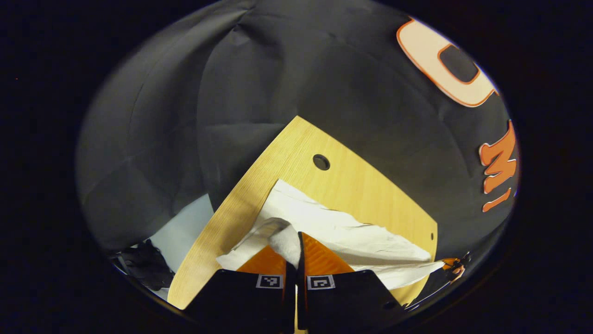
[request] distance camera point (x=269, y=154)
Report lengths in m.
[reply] Maybe 0.352 metres.
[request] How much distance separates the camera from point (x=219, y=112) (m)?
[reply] Somewhere near 0.350 metres.
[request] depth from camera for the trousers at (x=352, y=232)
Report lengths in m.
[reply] Its depth is about 0.320 metres.
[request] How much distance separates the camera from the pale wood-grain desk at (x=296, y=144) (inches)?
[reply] Somewhere near 16.0 inches.
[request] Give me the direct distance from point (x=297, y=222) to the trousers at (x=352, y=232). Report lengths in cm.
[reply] My estimate is 14.8 centimetres.
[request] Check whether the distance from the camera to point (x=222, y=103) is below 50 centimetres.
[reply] yes
